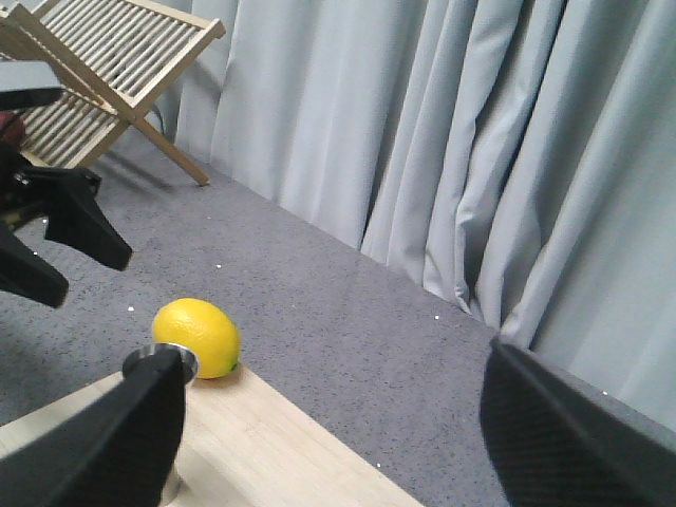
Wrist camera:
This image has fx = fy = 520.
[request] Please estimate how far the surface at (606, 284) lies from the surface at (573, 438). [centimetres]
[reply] 60
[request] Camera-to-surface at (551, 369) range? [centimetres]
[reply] 65
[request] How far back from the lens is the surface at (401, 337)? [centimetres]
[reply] 64
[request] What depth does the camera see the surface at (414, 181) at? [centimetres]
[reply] 71
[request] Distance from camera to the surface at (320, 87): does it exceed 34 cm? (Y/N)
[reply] Y.
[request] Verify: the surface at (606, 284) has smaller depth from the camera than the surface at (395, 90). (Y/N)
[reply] Y.
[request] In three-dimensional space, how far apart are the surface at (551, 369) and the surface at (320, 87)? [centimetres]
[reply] 53
